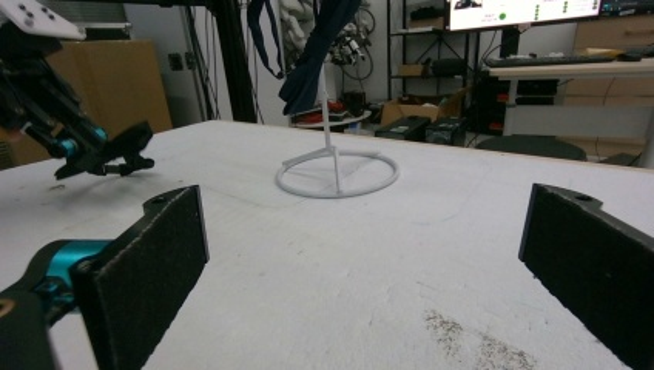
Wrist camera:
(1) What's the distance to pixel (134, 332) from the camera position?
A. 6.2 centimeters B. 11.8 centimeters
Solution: A
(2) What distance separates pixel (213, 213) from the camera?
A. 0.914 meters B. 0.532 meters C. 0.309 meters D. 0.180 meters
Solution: C
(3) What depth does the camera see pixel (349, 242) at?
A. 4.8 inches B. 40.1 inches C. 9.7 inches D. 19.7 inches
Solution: C
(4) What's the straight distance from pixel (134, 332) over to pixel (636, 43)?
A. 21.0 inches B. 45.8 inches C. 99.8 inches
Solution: C
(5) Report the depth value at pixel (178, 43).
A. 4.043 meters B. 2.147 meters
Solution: B
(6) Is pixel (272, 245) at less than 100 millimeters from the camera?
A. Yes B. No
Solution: B
